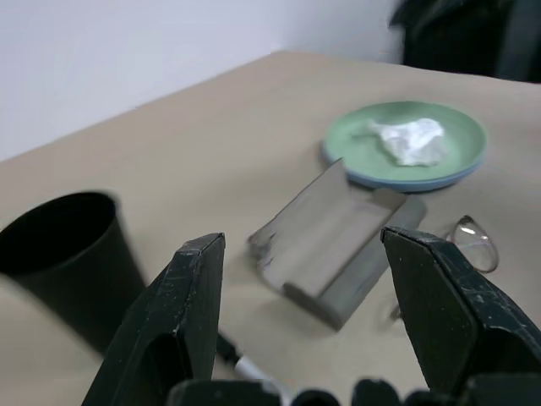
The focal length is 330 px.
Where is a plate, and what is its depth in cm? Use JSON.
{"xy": [350, 141], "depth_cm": 43.8}
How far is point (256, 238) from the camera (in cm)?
30.3
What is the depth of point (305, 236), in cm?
32.0
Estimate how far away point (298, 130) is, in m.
0.488
